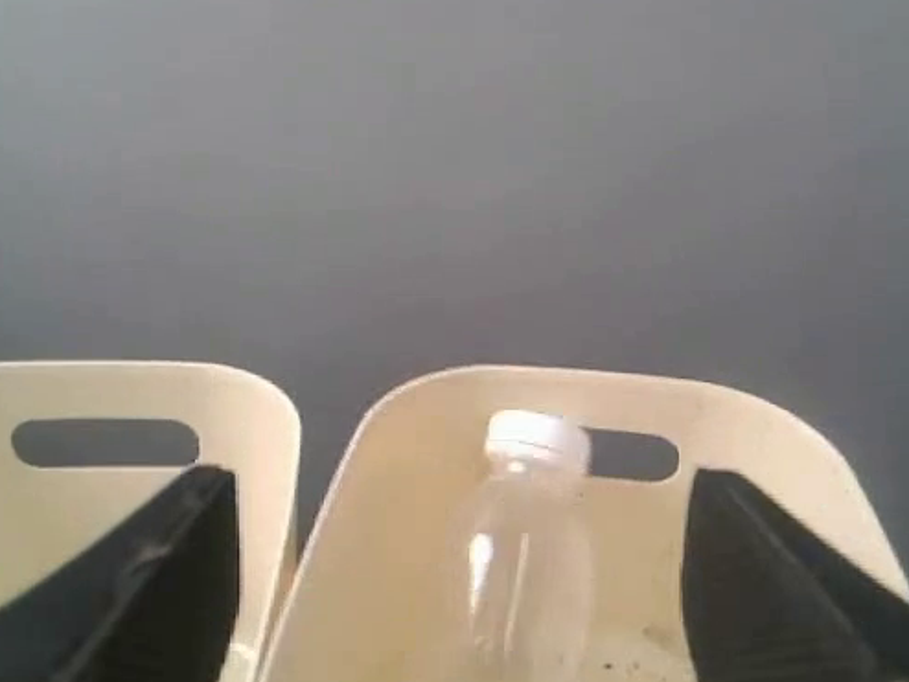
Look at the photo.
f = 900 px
Which way should the end effector shift to line up with the bottle, left or right?
=> Right
Can you tell how far the bottle is from the camera?
=> 410 millimeters
From the wrist camera's point of view, how high or low is the bottle relative to the gripper's aim?
=> Down: 192 millimeters
